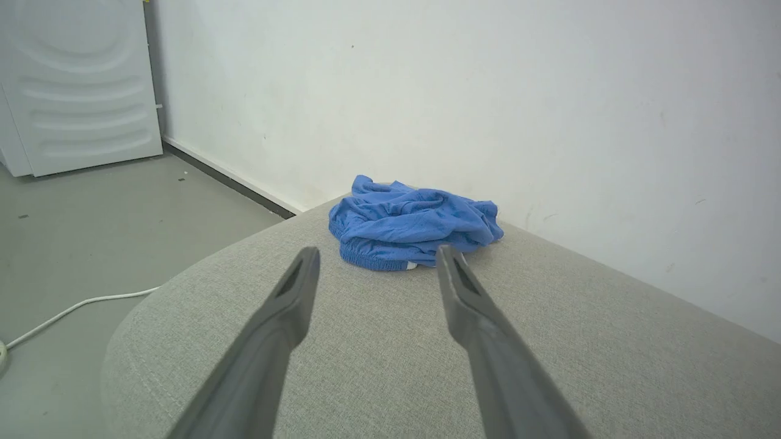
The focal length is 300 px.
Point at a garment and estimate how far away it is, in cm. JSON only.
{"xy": [415, 222], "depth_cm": 32.6}
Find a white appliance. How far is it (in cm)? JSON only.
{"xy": [74, 85], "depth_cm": 100.6}
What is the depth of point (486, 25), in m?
0.568
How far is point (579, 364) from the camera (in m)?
0.258
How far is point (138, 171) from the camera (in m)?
1.303
